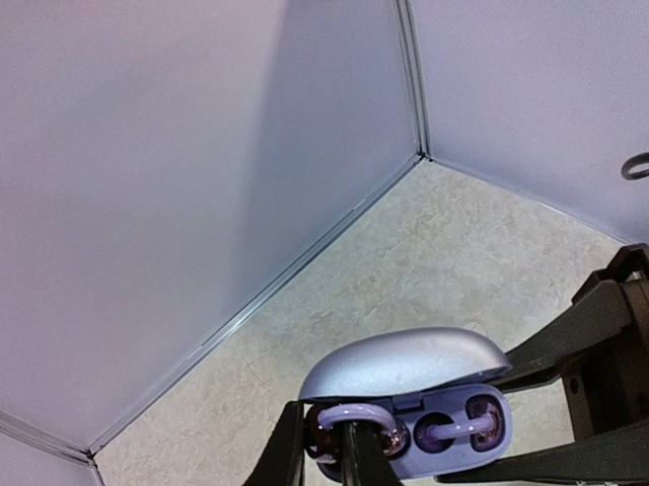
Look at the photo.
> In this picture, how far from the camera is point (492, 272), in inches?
Maybe 24.2 in.
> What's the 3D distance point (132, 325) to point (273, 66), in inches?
roughly 20.8 in
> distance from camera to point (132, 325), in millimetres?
The camera is 555 mm from point (132, 325).
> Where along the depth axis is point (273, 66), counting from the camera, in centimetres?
Estimated at 54.4 cm.
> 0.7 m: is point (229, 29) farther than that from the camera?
Nope.
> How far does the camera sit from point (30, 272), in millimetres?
Around 393 mm.
